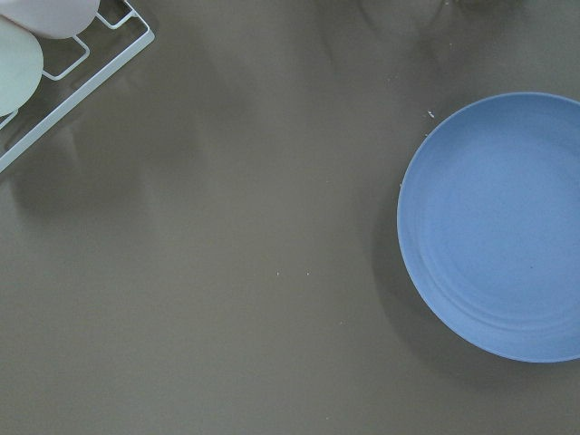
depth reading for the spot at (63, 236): 39.1 cm
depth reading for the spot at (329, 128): 39.3 cm
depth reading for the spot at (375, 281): 37.6 cm
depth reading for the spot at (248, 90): 40.0 cm
